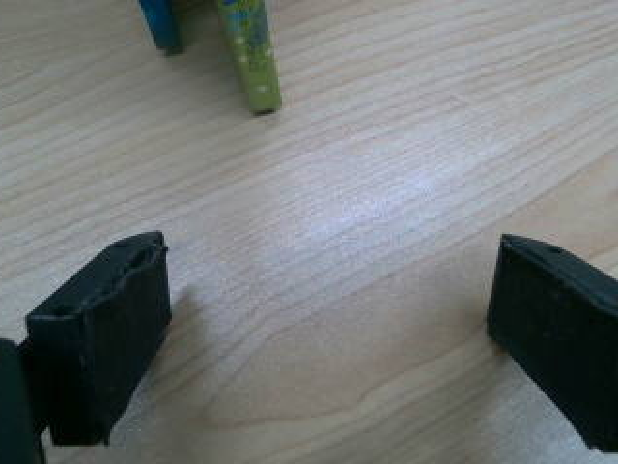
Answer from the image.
the point at x=489, y=89 depth (from camera) (m): 0.14
lens-to-point at x=290, y=144 distance (m): 0.13
distance between the point at x=472, y=28 and the point at x=201, y=80 (m): 0.10
distance from camera to the point at x=472, y=28 (m): 0.16
the point at x=369, y=333 or the point at x=201, y=80 in front: point at x=369, y=333
farther one between the point at x=466, y=159 and the point at x=495, y=362: point at x=466, y=159
the point at x=369, y=333 distance from the point at x=466, y=159 (m): 0.06
